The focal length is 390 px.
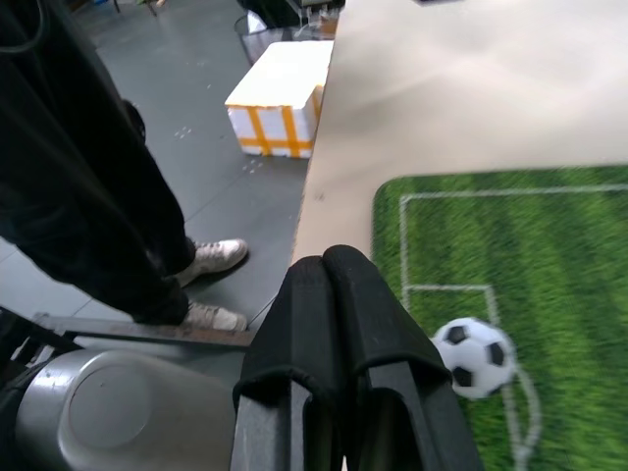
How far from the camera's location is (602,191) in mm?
162

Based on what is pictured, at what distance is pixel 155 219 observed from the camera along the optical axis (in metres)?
0.806

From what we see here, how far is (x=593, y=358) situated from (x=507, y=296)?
31mm

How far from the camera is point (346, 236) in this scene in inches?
7.10

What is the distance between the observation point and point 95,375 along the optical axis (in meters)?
0.269

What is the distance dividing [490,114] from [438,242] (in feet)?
0.315

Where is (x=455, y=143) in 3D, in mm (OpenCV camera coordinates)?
(77, -48, 204)

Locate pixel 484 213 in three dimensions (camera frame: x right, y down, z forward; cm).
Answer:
(7.6, -1.0, 16.8)

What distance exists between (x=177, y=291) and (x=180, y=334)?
0.320 ft

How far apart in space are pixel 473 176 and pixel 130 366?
0.876ft

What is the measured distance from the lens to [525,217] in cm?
16.2

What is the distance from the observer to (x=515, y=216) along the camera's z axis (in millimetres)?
164

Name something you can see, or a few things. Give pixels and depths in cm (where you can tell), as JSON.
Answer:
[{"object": "ball", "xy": [474, 355], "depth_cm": 12.0}, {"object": "white-and-yellow box", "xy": [280, 99]}]

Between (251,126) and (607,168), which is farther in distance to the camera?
(251,126)

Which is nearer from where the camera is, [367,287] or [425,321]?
[367,287]

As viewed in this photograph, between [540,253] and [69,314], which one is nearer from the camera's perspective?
[540,253]

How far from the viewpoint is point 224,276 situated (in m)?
0.976

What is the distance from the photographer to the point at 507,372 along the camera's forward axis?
119mm
